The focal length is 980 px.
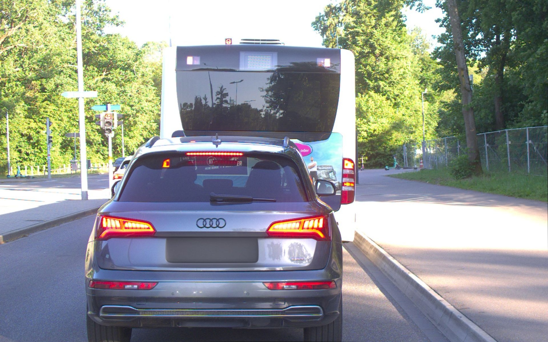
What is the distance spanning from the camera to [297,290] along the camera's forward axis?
6554mm

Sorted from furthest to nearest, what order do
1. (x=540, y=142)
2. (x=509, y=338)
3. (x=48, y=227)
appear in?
(x=540, y=142) > (x=48, y=227) > (x=509, y=338)

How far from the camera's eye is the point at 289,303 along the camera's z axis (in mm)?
6538

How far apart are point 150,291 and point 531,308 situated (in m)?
3.60

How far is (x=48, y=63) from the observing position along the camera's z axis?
226 feet

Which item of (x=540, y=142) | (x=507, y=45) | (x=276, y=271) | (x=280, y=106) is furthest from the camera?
(x=507, y=45)

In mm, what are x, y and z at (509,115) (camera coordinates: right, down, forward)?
(12629, -2760, 52147)

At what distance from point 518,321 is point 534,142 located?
33.8 m

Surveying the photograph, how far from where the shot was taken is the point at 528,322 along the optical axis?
25.9 ft

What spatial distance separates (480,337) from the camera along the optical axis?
24.1ft

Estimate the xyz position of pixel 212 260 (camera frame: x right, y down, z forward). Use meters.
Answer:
(-0.40, 0.62, 6.55)

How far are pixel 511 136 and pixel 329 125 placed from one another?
35284mm

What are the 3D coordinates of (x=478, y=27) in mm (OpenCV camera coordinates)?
(10314, -6980, 48950)

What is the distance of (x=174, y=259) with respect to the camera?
6322 mm

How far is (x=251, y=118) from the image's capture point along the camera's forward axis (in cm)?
1226

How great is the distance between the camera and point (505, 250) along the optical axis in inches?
516

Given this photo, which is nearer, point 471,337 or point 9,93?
point 471,337

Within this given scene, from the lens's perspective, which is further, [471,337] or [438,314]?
[438,314]

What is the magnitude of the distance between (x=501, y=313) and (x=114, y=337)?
10.8 feet

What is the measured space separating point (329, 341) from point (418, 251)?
256 inches

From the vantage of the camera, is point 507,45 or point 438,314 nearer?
point 438,314

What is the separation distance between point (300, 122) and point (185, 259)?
5.97m

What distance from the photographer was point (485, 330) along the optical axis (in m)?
7.50
